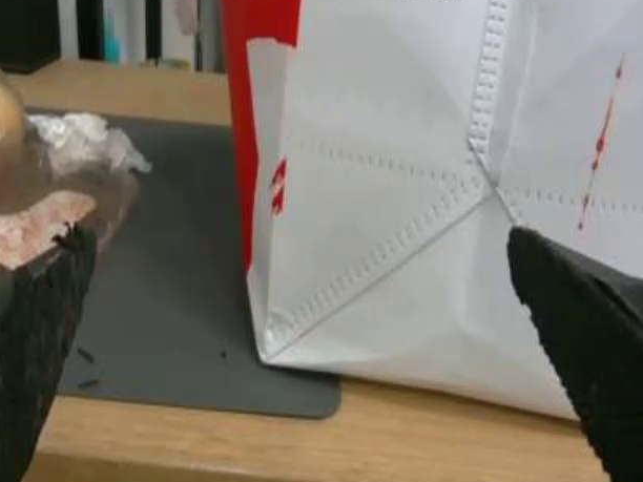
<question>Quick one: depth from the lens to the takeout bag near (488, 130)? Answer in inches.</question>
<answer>Somewhere near 9.5 inches.</answer>
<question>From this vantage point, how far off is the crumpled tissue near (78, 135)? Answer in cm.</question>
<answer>Around 46.2 centimetres.</answer>
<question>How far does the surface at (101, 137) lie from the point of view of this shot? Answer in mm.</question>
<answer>Roughly 466 millimetres from the viewpoint.</answer>
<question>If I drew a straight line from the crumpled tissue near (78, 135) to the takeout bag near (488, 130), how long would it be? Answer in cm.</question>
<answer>approx 37.7 centimetres</answer>
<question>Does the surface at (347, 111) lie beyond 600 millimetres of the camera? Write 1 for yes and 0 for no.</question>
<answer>0</answer>
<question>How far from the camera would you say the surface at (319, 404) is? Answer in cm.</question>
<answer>27.1 centimetres.</answer>
